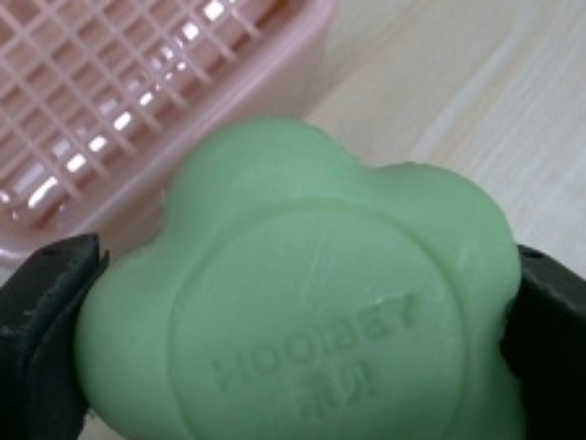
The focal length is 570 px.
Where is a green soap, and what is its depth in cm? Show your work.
Location: (290, 360)
Opposite edges: (79, 334), (501, 334)
Size in pixels = 501 − 79 = 422 px
Physical size ≈ 5.7 cm
Distance = focal length × physical size ÷ size in pixels = 570 × 5.7 ÷ 422 = 7.7 cm
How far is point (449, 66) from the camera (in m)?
0.18
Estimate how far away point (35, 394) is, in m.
0.07
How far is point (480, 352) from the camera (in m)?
0.08
